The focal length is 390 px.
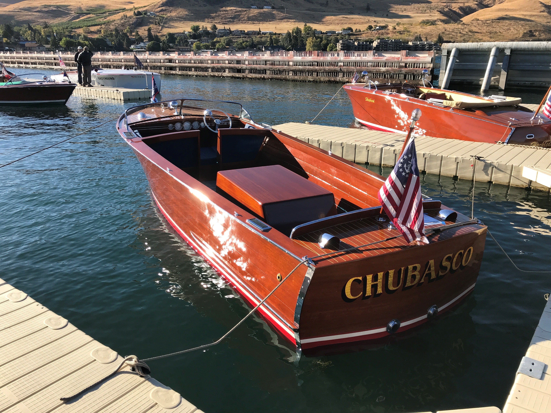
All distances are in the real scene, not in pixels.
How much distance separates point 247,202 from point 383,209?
2.15 metres

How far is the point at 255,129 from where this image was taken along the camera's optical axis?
855 cm

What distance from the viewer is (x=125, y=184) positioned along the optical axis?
10562 millimetres

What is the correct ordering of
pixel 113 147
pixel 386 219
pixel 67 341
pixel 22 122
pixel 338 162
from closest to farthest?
pixel 67 341, pixel 386 219, pixel 338 162, pixel 113 147, pixel 22 122

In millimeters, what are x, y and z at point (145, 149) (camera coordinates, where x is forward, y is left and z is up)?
(7609, 2518, 1098)

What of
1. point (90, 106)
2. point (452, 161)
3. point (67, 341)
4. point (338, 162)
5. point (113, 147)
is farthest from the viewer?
point (90, 106)

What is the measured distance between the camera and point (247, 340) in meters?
5.00

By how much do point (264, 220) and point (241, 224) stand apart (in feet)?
1.55

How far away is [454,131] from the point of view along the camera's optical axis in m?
13.5

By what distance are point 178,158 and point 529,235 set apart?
24.0ft

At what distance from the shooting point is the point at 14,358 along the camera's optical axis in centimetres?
398

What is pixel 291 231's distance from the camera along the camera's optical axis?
5.05 metres

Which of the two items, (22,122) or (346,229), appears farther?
(22,122)

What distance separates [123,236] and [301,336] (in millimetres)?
4799

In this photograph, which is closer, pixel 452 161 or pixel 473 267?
pixel 473 267

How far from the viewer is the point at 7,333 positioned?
4344mm

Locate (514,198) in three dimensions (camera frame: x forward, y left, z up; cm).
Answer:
(968, -589, 19)

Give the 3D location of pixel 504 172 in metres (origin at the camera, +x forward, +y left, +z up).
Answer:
(10.38, -6.06, 0.89)

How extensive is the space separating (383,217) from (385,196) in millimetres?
1123

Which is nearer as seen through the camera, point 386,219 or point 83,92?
point 386,219

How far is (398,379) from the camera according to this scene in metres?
4.42

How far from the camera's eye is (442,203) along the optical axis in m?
9.00

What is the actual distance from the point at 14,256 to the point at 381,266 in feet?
20.9
